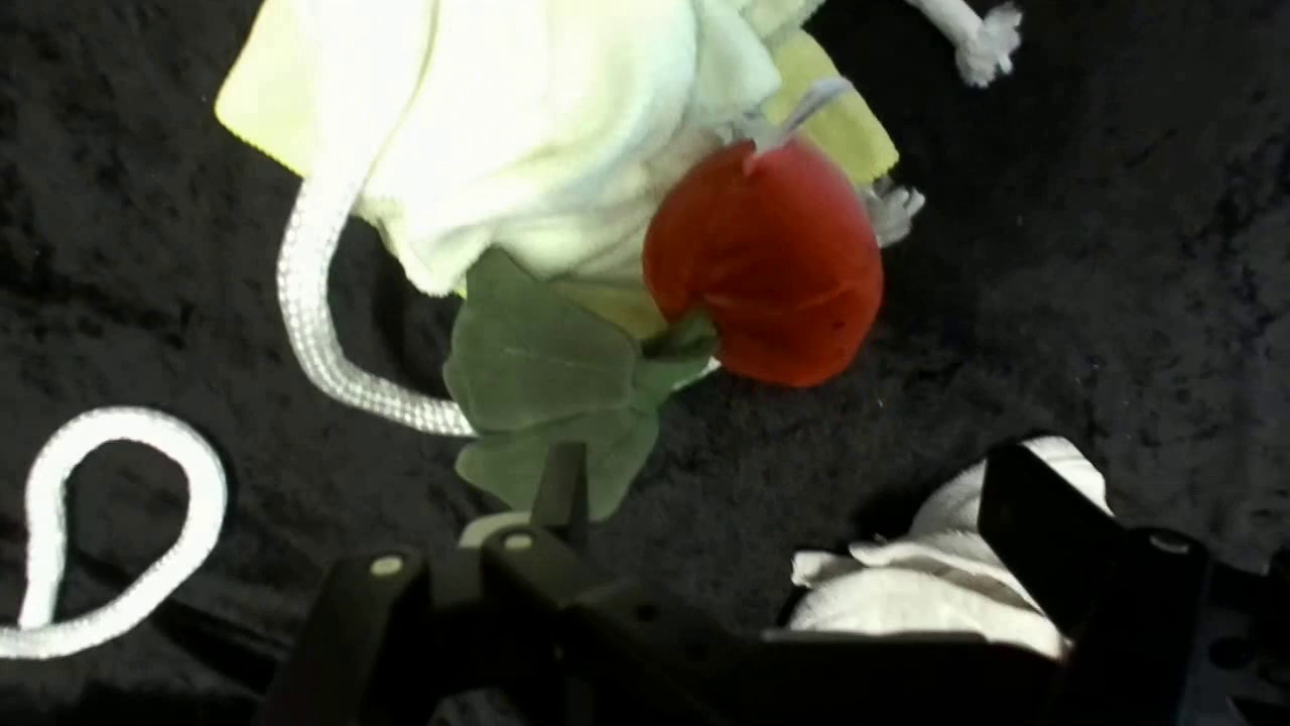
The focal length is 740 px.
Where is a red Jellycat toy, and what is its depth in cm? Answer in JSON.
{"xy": [759, 240], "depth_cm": 20.9}
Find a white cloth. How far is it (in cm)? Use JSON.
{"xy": [929, 583], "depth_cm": 30.6}
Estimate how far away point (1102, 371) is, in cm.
31.4
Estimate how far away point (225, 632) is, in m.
0.358
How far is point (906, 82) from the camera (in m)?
0.273
